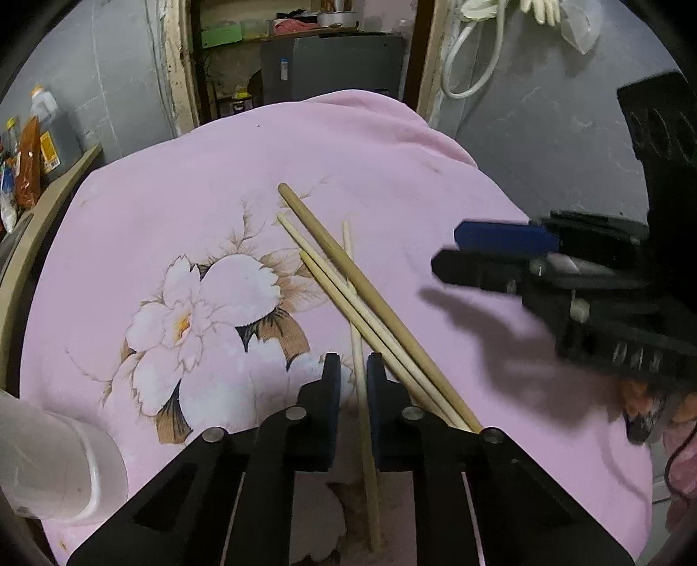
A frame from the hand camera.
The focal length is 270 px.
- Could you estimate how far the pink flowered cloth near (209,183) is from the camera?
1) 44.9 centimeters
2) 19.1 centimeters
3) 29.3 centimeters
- 2
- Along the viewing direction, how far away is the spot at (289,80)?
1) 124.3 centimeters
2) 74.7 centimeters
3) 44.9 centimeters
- 2
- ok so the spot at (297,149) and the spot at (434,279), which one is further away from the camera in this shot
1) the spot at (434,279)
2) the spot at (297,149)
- 2
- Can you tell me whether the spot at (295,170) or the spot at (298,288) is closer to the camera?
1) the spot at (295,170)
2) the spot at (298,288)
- 2
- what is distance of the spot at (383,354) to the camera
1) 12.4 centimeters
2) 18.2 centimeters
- 1
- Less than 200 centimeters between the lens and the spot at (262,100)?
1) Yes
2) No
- 1
